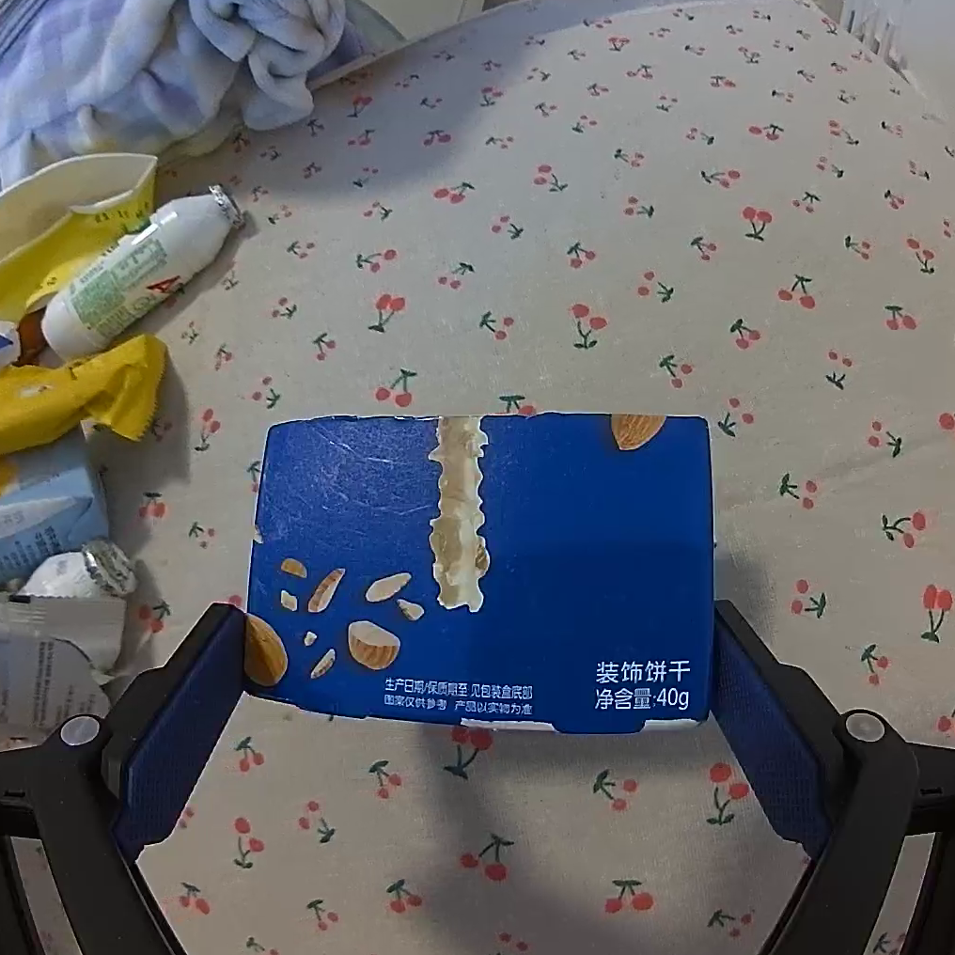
> Kindly provide the distance between the bottle @ <152, 261> and the blue biscuit box @ <493, 571>. Give it in centimeters. Roughly is fine. Return JSON.
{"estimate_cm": 23}
> Can the hand, opened 10 centimeters, get around the blue biscuit box @ <493, 571>? Return JSON.
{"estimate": true}
> How much distance separates the camera from the bottle @ <152, 261>, in centimeters? Roughly is fine. Return JSON.
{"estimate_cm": 23}
